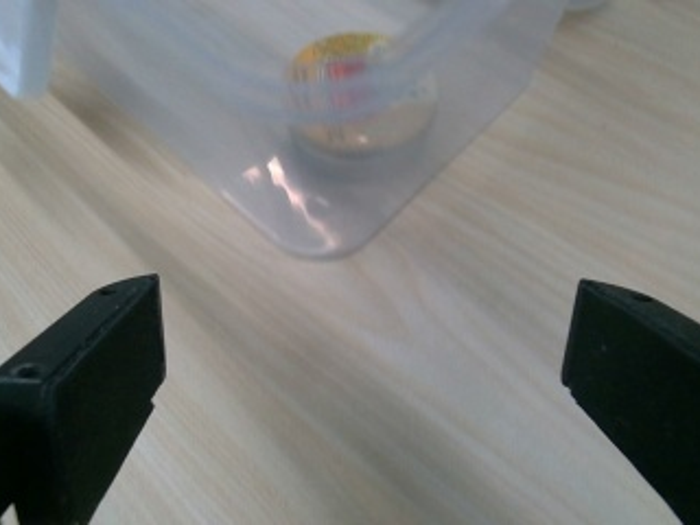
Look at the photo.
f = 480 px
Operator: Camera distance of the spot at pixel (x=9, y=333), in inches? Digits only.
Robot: 7.3
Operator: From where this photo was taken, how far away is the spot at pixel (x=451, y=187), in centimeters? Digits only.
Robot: 22.7
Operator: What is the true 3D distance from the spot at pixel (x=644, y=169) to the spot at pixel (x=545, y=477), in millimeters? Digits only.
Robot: 153
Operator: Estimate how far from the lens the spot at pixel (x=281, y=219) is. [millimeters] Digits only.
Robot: 215
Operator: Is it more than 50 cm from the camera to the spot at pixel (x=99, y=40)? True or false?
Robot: False
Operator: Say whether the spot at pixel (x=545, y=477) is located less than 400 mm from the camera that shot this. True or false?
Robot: True
